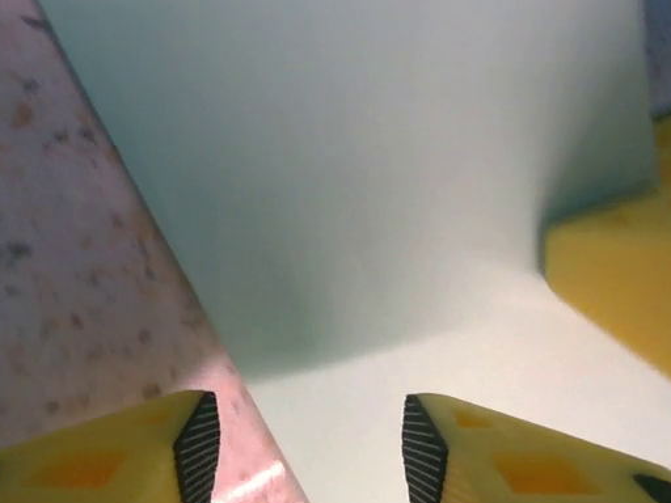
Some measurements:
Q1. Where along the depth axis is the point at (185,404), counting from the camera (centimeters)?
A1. 8.1

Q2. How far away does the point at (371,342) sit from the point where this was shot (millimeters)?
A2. 121

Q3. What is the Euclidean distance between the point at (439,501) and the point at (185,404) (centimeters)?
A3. 4.1

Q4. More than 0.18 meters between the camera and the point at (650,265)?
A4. nope

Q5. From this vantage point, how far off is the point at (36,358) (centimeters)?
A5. 8.4

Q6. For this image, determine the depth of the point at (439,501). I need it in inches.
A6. 2.9

